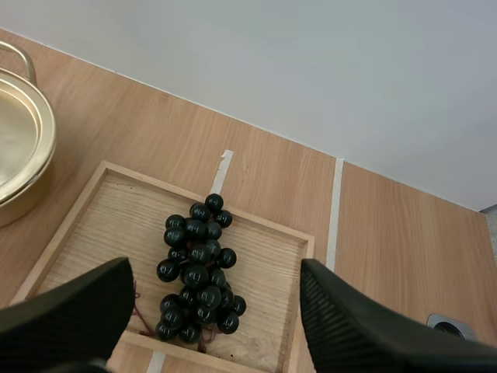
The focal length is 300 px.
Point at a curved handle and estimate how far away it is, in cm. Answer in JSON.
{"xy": [29, 69], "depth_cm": 29.9}
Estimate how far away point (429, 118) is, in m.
0.367
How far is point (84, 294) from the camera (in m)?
0.084
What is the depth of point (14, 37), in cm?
40.6
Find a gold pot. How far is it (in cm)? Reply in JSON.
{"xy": [26, 113], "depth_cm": 28.8}
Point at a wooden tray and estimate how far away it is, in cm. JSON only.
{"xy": [118, 215], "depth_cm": 32.7}
